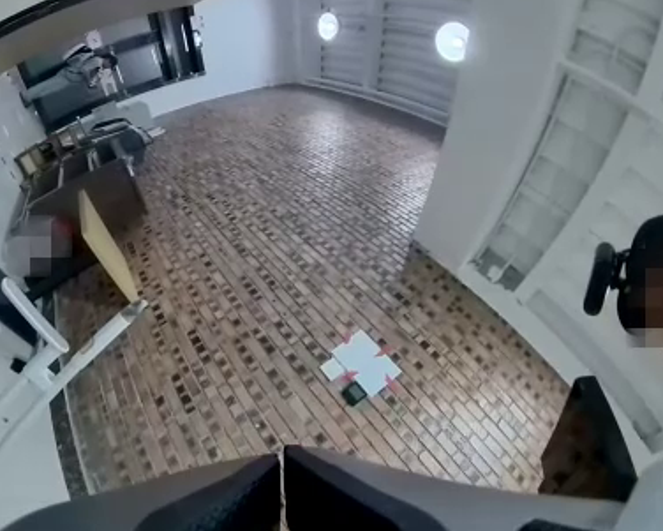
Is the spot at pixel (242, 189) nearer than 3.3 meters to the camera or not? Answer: yes
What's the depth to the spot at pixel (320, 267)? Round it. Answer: ~1.7 meters
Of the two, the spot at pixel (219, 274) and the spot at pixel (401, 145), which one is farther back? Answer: the spot at pixel (401, 145)
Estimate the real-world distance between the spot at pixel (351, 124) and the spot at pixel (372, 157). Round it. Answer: ~1.2 meters
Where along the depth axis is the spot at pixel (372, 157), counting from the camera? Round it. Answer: ~3.0 meters
